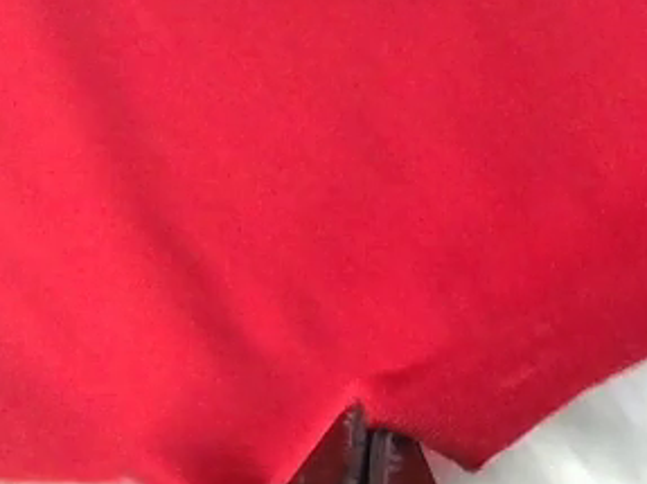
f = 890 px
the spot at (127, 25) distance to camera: 22.0 centimetres.
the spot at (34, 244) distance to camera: 25.3 centimetres.
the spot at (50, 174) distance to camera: 24.2 centimetres.
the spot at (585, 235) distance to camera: 19.9 centimetres.
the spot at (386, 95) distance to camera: 20.2 centimetres.
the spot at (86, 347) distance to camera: 26.0 centimetres.
